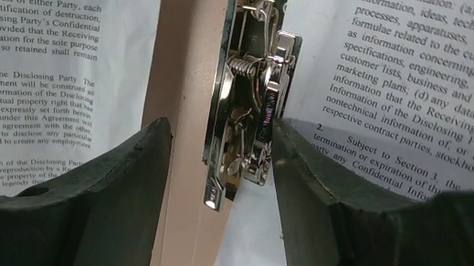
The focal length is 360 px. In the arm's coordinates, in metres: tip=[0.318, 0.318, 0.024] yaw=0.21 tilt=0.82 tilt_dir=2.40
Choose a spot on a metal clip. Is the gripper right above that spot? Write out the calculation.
Metal clip: at (248, 112)
Where the gripper would land: (229, 123)
Gap right in the image ≈ 0.007 m
Gap up in the image ≈ 0.005 m
Image right, in the arm's axes = (cos(yaw), sin(yaw)) = (cos(0.21), sin(0.21)) = (0.978, 0.208)
Image up, in the arm's axes = (-sin(yaw), cos(yaw)) = (-0.208, 0.978)
Move = gap right · image right + gap up · image up = 0.007 · (0.978, 0.208) + 0.005 · (-0.208, 0.978) = (0.006, 0.006) m
Goal = tip + move = (0.318, 0.318) + (0.006, 0.006) = (0.324, 0.324) m
Distance to move = √(0.006² + 0.006²) = 0.008 m
Lined up (within 0.02 m)? 0.008 < 0.02, so yes
